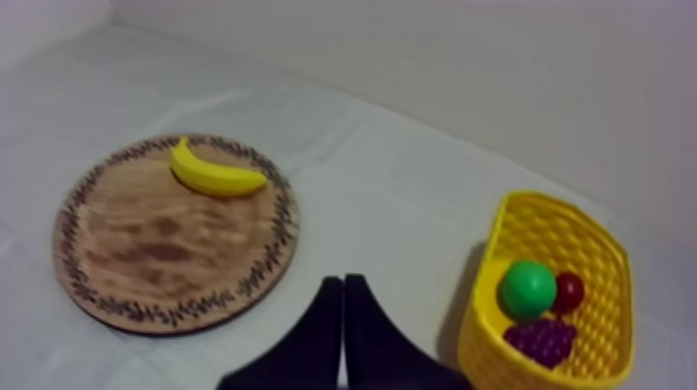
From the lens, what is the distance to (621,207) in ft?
1.919

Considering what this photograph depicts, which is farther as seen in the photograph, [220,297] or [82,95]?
[82,95]

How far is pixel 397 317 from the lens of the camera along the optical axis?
399 mm

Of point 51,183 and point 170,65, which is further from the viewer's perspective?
point 170,65

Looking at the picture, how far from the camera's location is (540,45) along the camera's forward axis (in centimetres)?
51.6

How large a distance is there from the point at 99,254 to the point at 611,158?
726 mm

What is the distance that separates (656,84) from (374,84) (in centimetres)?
46.1

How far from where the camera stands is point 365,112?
25.85 inches

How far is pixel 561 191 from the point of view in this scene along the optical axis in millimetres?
607

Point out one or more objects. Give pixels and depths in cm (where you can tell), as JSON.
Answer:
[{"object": "banana", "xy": [215, 174], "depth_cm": 45.2}, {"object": "board", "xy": [156, 244], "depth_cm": 40.5}, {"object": "small red fruit", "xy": [570, 291], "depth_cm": 40.9}, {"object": "yellow basket", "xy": [499, 259]}, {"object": "green fruit", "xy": [527, 287], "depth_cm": 38.7}]

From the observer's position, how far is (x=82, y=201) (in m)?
0.416

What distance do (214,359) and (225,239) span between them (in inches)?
5.60

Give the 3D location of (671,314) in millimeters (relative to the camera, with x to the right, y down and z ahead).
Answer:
(466, 177, 450)

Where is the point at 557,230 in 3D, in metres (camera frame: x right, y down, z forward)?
(0.233, 0.040, 0.434)

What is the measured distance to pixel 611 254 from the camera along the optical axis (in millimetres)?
398

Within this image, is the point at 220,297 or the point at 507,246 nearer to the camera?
the point at 220,297

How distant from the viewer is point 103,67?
643 millimetres

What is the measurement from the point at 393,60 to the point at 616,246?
43.7 centimetres
